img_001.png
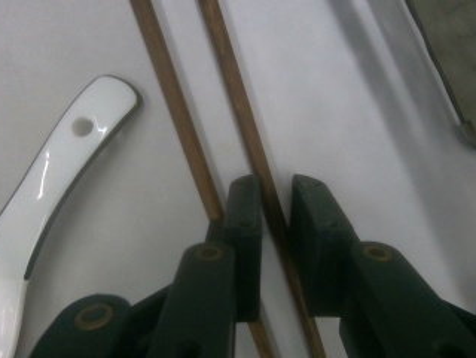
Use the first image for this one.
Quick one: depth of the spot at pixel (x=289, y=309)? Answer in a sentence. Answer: The estimated depth of the spot at pixel (x=289, y=309) from the camera is 11.2 centimetres.
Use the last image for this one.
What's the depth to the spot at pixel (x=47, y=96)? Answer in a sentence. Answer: Along the camera's viewing axis, the spot at pixel (x=47, y=96) is 11.2 centimetres out.
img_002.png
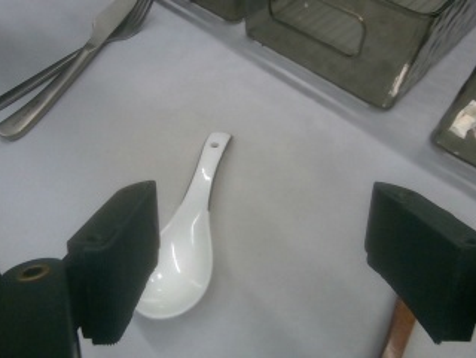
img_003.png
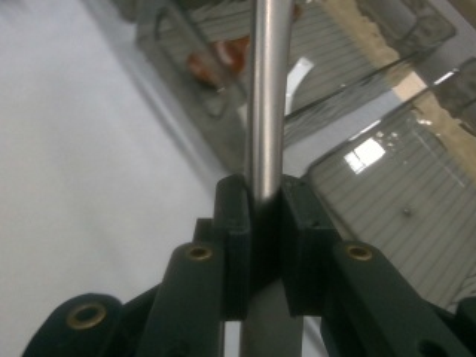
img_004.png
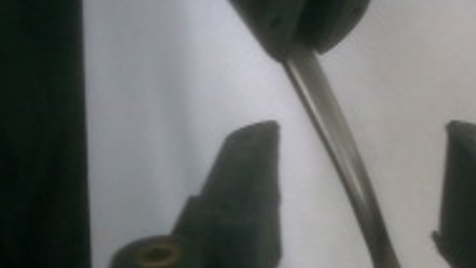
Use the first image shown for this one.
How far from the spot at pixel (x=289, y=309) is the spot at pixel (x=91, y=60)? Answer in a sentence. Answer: The distance separating the spot at pixel (x=91, y=60) and the spot at pixel (x=289, y=309) is roughly 10.9 centimetres.
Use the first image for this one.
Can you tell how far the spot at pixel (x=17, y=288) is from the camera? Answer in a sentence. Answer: The estimated depth of the spot at pixel (x=17, y=288) from the camera is 10.1 centimetres.
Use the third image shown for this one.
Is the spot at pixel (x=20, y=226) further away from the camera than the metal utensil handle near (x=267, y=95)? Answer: yes
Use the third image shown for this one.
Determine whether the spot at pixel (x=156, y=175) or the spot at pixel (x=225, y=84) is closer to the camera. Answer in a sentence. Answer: For the spot at pixel (x=156, y=175) versus the spot at pixel (x=225, y=84), closer to the camera is the spot at pixel (x=225, y=84).
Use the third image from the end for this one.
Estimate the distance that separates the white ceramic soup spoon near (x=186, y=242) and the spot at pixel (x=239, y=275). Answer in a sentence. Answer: From the white ceramic soup spoon near (x=186, y=242) to the spot at pixel (x=239, y=275) it is 3.5 centimetres.
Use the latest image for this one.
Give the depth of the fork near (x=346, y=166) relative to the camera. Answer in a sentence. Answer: Looking through the camera, the fork near (x=346, y=166) is about 10.4 centimetres away.
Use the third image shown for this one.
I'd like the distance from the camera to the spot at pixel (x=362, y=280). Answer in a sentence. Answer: The distance between the camera and the spot at pixel (x=362, y=280) comes out to 6.3 centimetres.
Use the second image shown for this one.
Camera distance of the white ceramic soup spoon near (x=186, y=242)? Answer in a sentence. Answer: The white ceramic soup spoon near (x=186, y=242) appears at a camera distance of 18.4 centimetres.
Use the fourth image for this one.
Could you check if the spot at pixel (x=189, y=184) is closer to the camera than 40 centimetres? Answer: yes
